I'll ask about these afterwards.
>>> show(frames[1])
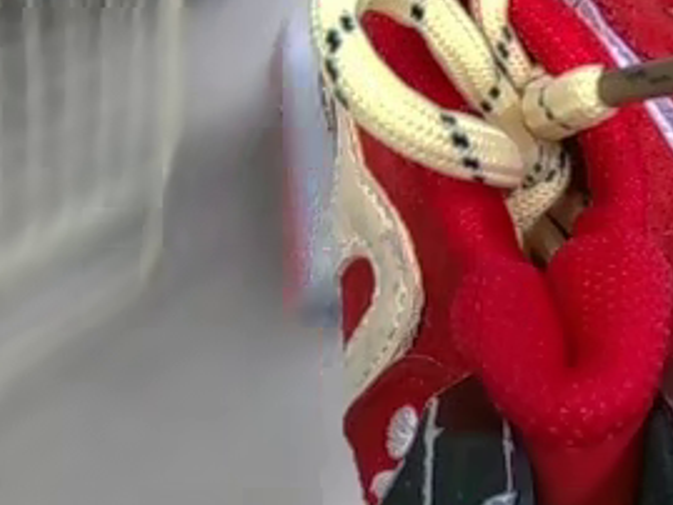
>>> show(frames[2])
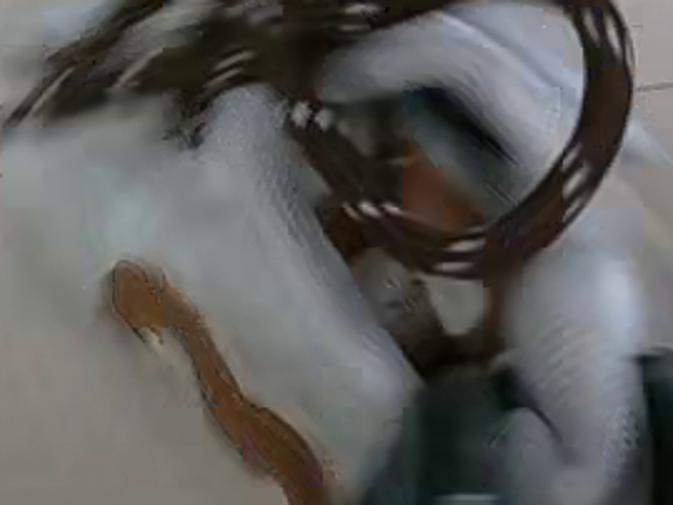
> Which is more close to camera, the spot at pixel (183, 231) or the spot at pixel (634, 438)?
spot at pixel (634, 438)
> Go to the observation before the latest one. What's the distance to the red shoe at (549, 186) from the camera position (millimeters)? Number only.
94
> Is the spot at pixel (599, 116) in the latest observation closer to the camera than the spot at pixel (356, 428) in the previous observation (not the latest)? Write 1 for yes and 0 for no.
1
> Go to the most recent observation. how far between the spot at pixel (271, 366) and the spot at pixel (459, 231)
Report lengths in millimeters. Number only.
29
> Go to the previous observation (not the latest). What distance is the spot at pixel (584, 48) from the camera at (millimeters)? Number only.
92
